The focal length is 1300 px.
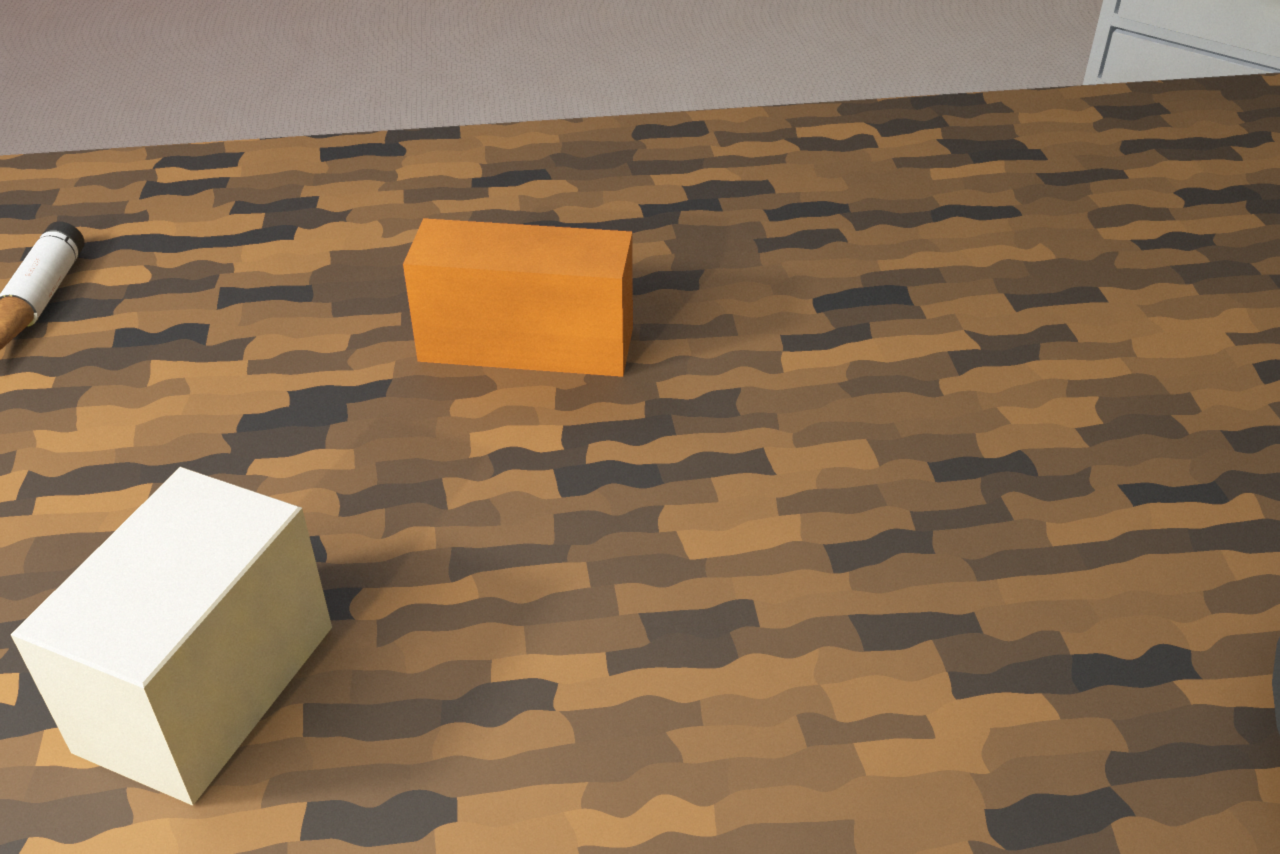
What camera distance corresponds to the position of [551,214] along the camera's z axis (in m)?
0.584

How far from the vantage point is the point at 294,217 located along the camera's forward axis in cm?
58.2

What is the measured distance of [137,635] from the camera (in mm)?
335

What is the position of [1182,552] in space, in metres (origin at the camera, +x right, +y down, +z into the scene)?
(0.180, 0.042, 0.430)

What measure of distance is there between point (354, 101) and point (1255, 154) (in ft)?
5.542

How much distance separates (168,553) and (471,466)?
128mm

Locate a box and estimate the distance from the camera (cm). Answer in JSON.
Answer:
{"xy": [178, 632], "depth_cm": 33.6}

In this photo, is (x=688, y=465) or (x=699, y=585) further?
(x=688, y=465)

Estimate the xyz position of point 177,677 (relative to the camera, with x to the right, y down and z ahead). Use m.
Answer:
(-0.120, 0.065, 0.336)

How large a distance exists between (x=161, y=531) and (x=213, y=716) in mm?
53

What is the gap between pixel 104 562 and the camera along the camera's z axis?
354 millimetres

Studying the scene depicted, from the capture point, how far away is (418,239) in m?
0.487

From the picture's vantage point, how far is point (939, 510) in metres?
0.444

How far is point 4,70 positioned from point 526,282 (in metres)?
2.048

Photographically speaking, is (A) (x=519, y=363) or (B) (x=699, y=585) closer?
(B) (x=699, y=585)

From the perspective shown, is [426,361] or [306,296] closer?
[426,361]

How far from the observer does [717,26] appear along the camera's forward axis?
2.284 metres

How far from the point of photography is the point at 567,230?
49.1 centimetres
